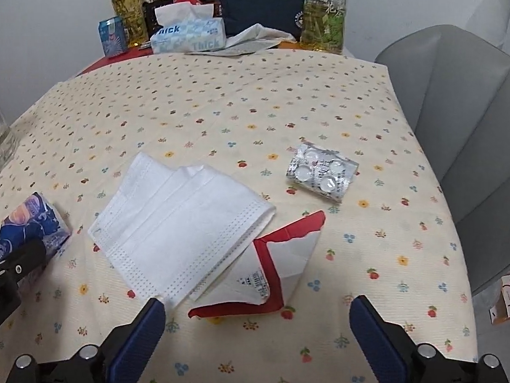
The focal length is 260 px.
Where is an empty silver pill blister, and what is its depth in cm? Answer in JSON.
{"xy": [322, 172], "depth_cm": 16.2}
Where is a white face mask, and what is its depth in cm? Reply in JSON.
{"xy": [180, 225], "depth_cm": 15.4}
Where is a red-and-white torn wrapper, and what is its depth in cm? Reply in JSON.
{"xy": [278, 271], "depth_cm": 13.8}
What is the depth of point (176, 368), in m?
0.114
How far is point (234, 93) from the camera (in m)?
0.276
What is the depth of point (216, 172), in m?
0.171
